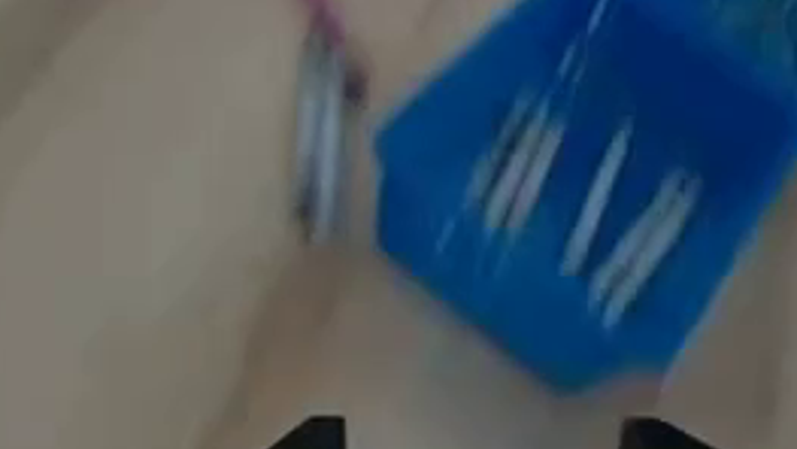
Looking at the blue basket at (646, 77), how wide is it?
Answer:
Approximately 11.7 centimeters
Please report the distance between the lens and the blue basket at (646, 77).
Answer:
Approximately 39.8 centimeters
